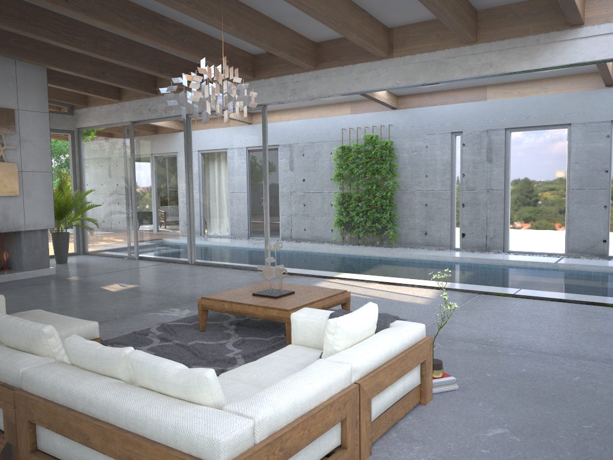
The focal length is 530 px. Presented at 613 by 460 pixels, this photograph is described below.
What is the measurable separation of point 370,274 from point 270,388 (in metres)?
6.65

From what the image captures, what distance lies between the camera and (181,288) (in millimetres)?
7486

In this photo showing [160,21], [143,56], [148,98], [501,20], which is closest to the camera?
[501,20]

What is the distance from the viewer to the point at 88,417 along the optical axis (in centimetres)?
229

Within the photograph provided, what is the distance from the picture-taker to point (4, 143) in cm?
816

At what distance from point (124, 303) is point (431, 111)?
25.1ft

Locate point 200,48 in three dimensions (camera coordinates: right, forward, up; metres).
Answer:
(-1.50, 7.51, 2.56)

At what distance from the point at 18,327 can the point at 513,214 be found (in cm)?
959

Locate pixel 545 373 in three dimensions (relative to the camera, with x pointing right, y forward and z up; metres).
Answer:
(1.76, 3.91, -1.06)

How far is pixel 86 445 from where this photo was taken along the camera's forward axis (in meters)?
2.28

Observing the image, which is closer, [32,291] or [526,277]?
[32,291]

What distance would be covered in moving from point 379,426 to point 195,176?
24.5 ft

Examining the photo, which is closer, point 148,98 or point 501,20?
point 501,20

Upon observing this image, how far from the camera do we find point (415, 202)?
11.7m

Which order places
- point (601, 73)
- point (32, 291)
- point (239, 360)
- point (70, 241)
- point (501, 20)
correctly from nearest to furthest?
point (239, 360)
point (501, 20)
point (32, 291)
point (601, 73)
point (70, 241)

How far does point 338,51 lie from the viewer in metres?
7.61

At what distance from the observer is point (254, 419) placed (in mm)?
2048

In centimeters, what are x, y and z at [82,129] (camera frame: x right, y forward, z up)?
(-479, 1135, 214)

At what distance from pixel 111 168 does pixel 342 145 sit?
5106mm

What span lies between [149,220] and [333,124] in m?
4.95

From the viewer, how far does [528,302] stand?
247 inches

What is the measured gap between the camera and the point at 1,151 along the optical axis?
26.7ft

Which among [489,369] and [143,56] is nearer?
[489,369]
